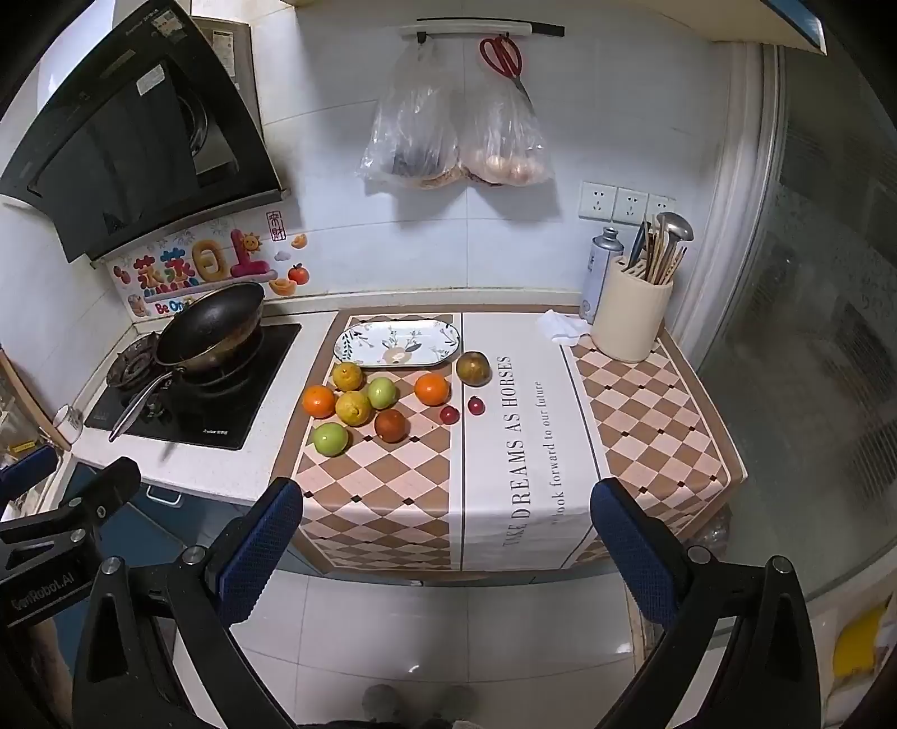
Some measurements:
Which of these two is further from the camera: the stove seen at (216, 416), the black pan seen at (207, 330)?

the black pan

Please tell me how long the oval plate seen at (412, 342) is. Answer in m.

0.279 metres

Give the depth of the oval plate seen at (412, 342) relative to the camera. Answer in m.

0.766 metres

